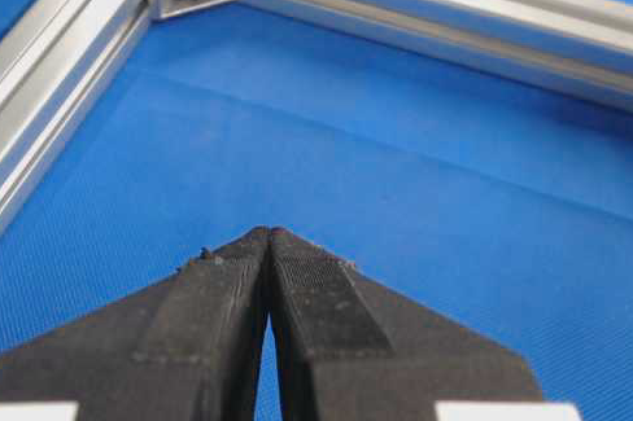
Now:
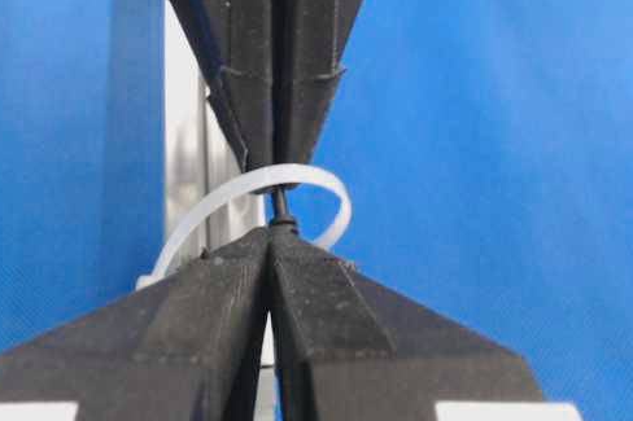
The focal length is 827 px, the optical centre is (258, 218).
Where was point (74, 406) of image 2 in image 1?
on the gripper
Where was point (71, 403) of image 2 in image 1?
on the gripper
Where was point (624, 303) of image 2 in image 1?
out of view
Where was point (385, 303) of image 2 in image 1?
on the gripper
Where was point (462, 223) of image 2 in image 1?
out of view
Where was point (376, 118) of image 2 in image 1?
out of view
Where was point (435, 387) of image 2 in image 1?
on the gripper
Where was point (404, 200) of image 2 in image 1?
out of view
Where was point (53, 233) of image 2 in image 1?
out of view
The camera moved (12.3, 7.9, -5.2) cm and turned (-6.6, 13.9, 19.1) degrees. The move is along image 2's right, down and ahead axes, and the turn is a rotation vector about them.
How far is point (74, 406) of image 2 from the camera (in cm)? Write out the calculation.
In image 1: it moves with the camera, so can't triangulate
Depth by eye ≈ 6.9 cm
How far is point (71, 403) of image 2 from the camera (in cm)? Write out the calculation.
In image 1: it moves with the camera, so can't triangulate
Depth by eye ≈ 6.9 cm
